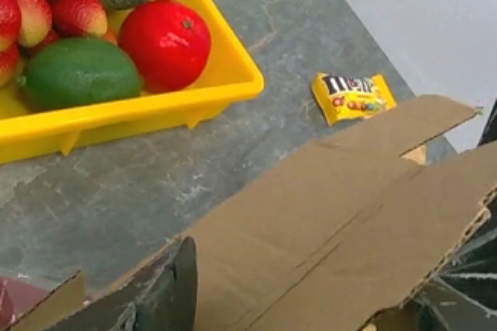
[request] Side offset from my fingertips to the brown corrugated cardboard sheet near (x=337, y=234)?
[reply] It's 14 millimeters right.
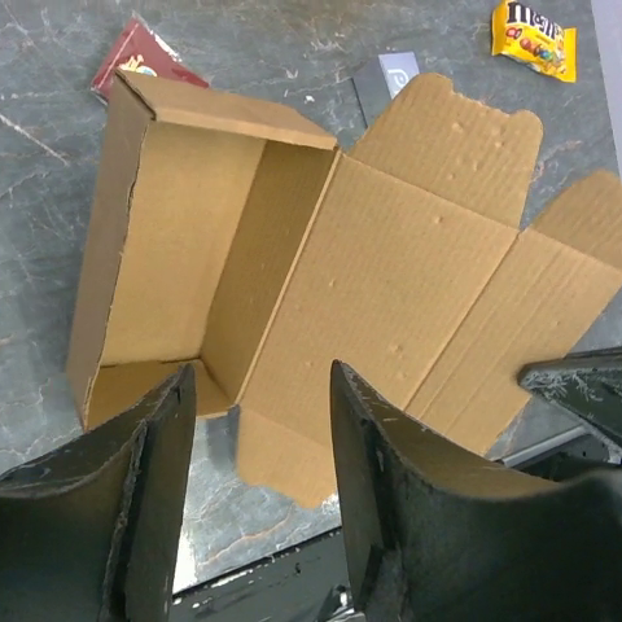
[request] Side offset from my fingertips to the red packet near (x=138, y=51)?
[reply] It's 85 millimeters left.
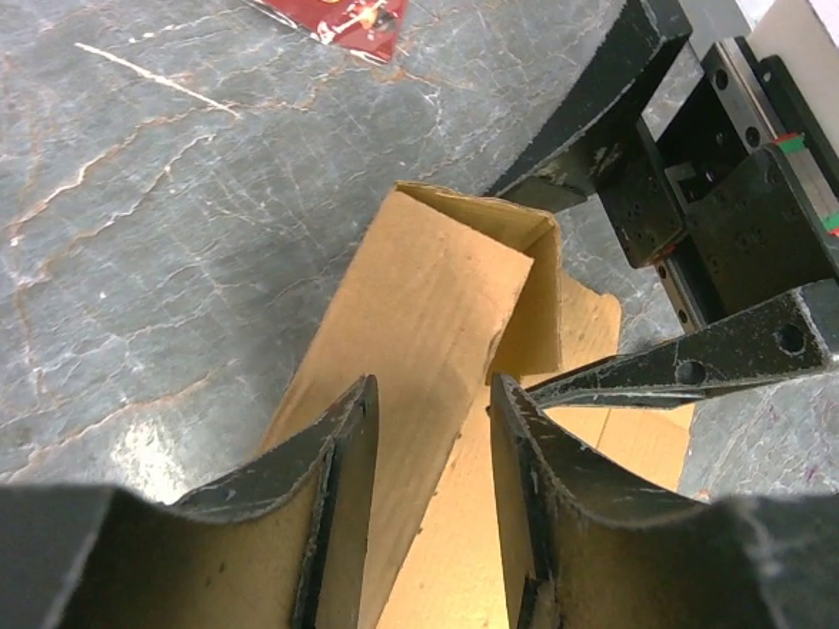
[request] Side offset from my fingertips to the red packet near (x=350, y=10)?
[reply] It's 40 millimeters left.
